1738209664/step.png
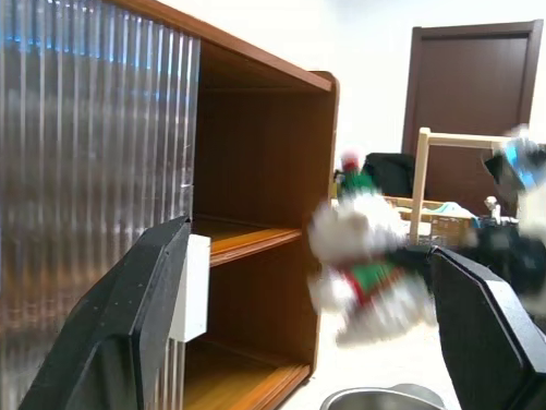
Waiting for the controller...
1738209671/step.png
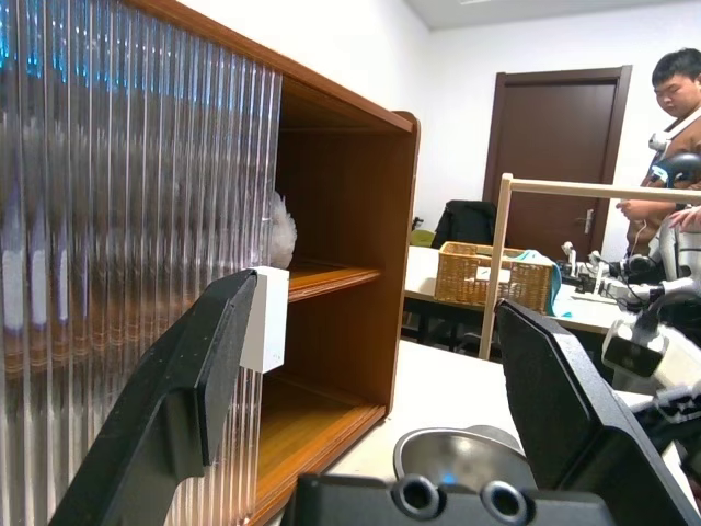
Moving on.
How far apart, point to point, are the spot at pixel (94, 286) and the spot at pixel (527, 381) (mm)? 167
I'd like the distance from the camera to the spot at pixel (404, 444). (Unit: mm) 367
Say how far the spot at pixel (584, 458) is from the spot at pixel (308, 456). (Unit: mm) 326
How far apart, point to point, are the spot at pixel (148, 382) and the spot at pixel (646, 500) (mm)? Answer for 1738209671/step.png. 80
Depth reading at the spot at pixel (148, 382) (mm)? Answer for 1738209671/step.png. 69
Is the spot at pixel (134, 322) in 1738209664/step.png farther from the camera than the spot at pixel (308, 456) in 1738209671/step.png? No
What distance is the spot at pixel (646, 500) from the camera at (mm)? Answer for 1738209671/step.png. 64
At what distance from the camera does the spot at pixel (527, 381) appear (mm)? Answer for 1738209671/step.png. 94
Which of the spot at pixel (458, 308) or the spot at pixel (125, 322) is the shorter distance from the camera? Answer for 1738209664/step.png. spot at pixel (125, 322)
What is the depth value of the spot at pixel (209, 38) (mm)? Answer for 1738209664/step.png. 254
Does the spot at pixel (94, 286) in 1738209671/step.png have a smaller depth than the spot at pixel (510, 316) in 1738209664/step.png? No
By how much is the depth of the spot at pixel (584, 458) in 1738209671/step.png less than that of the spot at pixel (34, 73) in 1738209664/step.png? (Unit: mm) 98
